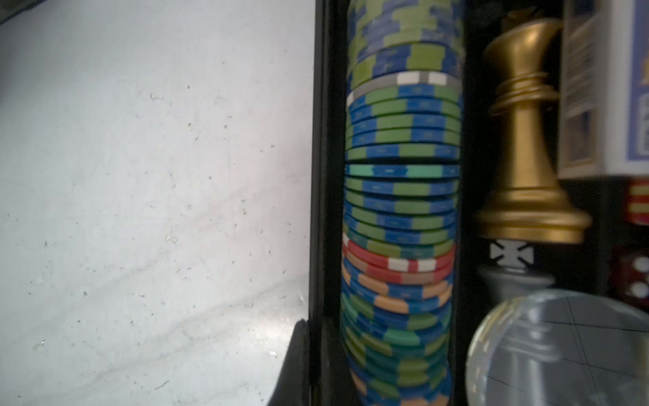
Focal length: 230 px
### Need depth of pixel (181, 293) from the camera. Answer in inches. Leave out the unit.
5.5

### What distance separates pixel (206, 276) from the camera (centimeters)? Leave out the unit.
13.6

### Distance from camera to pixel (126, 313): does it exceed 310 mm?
Nope.

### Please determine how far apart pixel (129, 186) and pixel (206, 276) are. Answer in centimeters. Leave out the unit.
7.7

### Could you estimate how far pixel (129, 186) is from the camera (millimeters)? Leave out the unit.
148

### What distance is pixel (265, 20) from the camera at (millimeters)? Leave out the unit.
126

